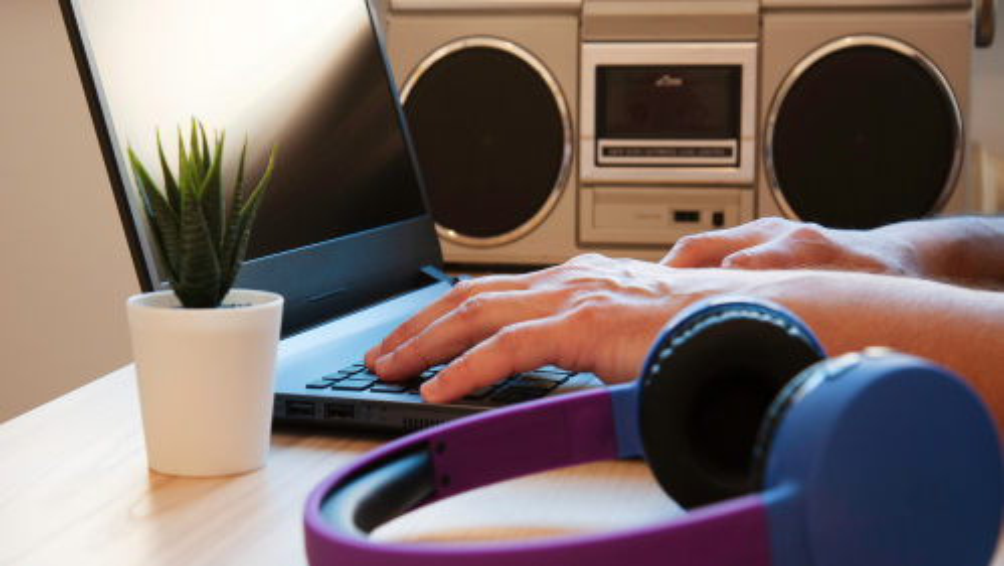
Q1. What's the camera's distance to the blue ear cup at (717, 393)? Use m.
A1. 0.452 metres

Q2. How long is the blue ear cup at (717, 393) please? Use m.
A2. 0.071 metres

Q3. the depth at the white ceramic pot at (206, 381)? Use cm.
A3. 53.4 centimetres

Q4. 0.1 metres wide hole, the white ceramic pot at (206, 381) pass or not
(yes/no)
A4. yes

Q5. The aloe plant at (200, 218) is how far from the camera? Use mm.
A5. 527 millimetres

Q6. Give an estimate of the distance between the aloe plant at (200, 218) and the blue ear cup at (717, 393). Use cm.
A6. 21.2 centimetres

